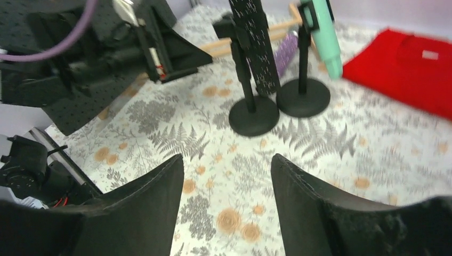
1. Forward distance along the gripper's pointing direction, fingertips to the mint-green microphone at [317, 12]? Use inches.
10 in.
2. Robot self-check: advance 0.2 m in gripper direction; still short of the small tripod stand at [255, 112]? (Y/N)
Y.
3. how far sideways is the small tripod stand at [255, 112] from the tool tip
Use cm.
Right by 6 cm.
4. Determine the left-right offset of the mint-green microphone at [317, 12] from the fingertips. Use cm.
Right by 13 cm.
